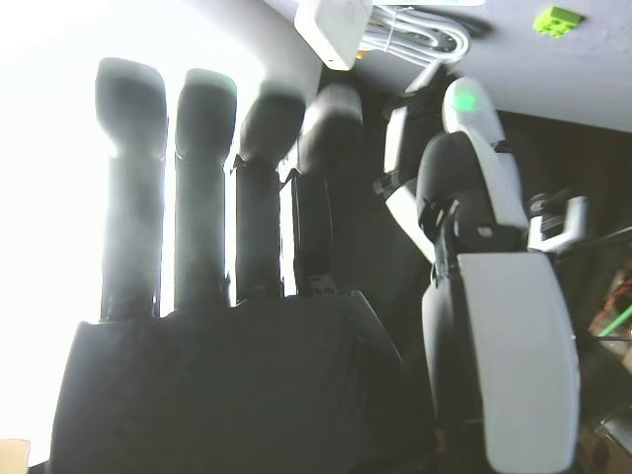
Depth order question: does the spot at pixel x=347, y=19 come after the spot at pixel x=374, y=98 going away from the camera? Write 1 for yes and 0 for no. 0
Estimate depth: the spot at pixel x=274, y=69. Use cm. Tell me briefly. The camera is 57.5 centimetres from the spot at pixel x=274, y=69.
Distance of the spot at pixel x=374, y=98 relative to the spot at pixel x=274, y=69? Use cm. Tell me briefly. Roughly 28.5 centimetres in a straight line.
